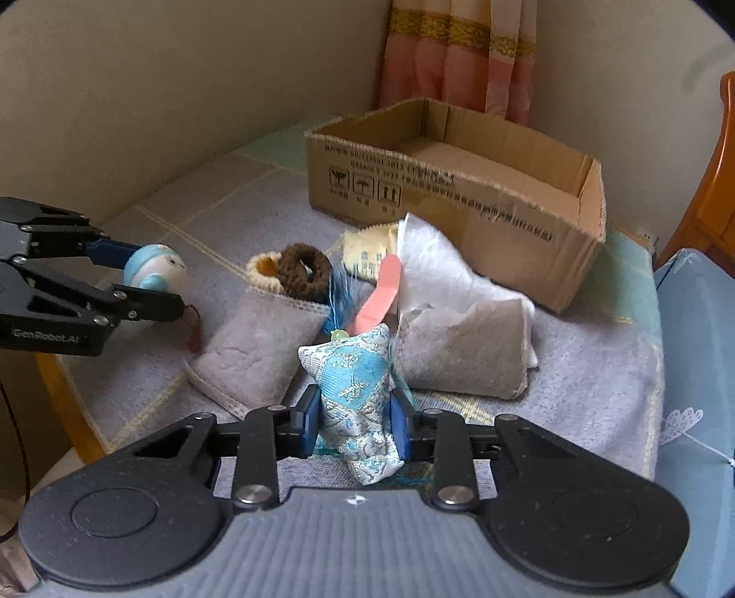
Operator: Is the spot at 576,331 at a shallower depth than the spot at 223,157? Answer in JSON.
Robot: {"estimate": true}
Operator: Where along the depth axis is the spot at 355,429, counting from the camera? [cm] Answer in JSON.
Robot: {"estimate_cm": 12.3}
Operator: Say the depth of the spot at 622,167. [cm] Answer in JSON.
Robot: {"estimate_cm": 75.4}
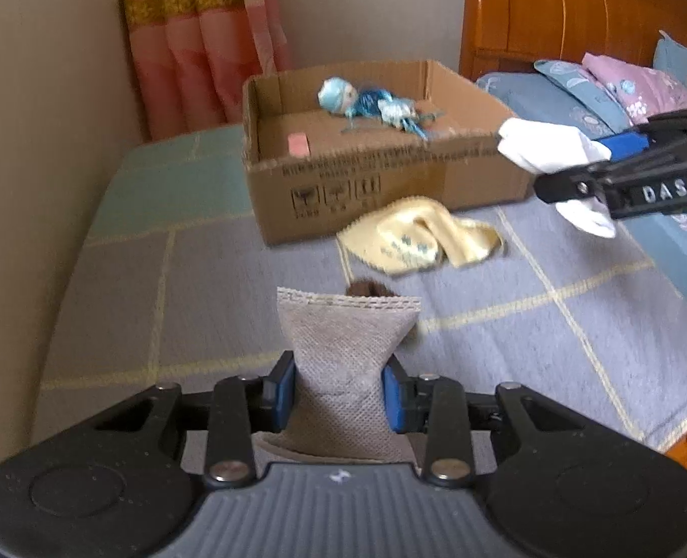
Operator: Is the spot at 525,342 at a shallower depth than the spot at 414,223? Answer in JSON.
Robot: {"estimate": true}
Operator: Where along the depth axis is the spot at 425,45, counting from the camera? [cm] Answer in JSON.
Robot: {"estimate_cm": 106.0}
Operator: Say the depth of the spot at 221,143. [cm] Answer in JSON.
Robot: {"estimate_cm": 42.9}
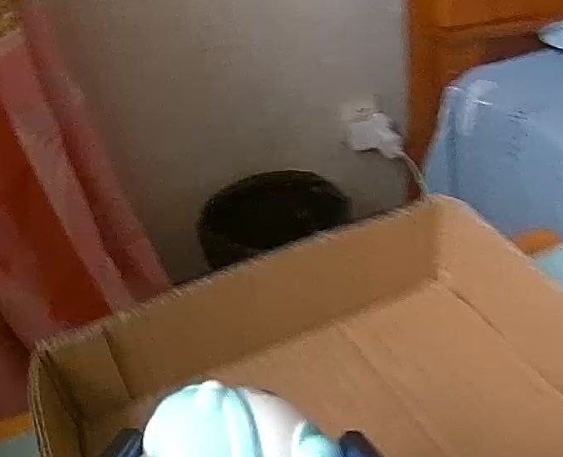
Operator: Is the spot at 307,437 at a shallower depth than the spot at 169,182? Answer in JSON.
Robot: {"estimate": true}
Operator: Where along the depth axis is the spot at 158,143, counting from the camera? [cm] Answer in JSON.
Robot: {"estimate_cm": 102.3}
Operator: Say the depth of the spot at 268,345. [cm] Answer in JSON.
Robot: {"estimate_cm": 35.1}
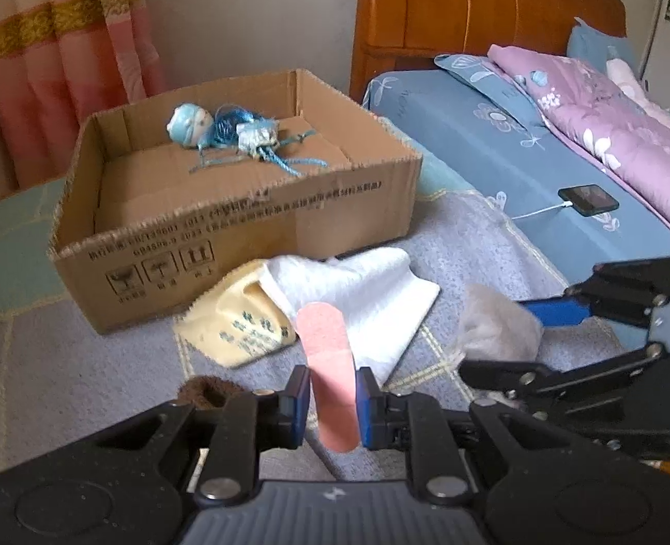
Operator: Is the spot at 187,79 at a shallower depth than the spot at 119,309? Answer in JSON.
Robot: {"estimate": false}
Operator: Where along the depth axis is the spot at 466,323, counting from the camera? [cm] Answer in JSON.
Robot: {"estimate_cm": 20.8}
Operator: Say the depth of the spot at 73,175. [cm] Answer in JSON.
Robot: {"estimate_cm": 24.0}
